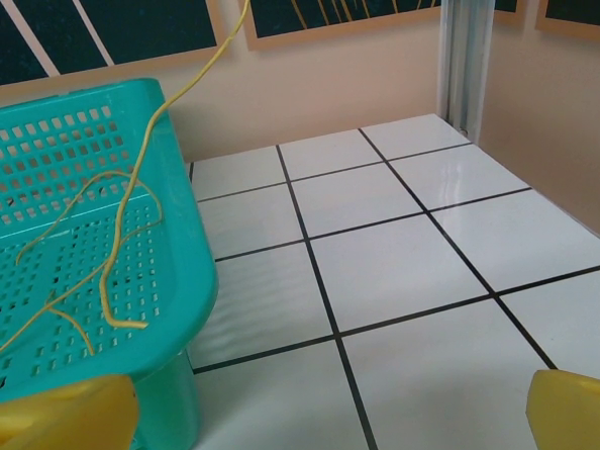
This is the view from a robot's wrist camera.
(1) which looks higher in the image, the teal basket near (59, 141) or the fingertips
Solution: the teal basket near (59, 141)
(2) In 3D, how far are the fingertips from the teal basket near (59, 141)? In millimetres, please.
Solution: 382
